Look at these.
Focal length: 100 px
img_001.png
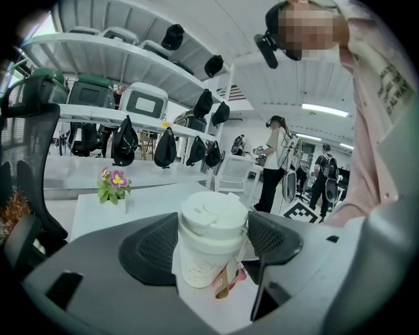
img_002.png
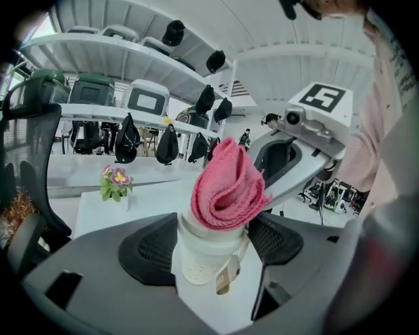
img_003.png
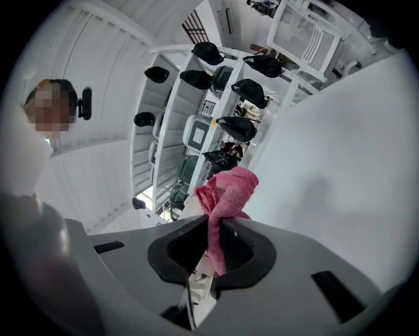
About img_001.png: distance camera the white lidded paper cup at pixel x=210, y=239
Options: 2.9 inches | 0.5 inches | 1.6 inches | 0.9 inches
2.9 inches

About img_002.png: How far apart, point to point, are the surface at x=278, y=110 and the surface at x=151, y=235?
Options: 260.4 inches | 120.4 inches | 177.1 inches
177.1 inches

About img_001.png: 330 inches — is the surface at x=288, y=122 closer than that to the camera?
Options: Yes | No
Yes

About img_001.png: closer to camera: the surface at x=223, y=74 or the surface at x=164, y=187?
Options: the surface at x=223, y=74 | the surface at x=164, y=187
the surface at x=164, y=187

